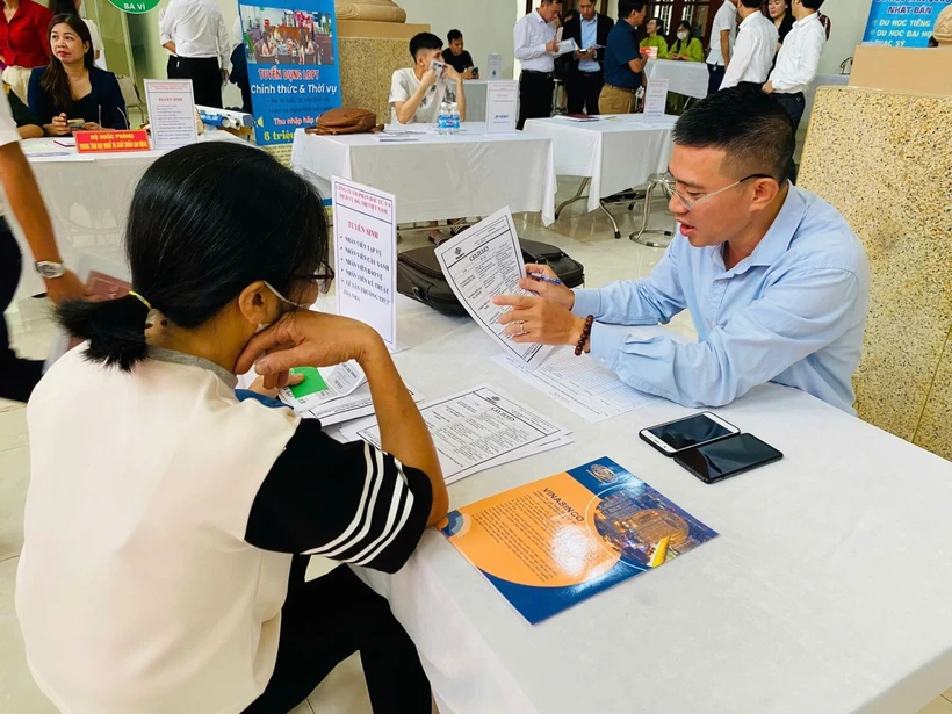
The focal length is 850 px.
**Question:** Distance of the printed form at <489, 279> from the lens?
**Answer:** 133.2 centimeters.

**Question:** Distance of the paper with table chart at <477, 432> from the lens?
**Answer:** 114.0 centimeters.

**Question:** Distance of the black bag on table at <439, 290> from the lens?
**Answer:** 149.5 centimeters.

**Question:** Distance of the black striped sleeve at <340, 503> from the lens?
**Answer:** 86.9 centimeters.

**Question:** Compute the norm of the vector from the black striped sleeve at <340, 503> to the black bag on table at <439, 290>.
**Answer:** 68.3 centimeters.

